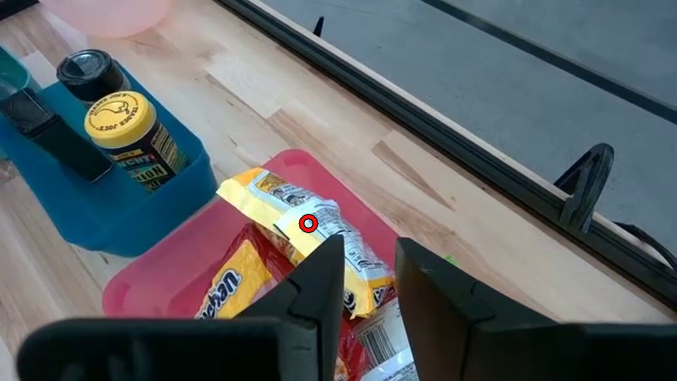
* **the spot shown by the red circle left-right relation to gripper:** left
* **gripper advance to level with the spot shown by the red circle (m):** 0.085
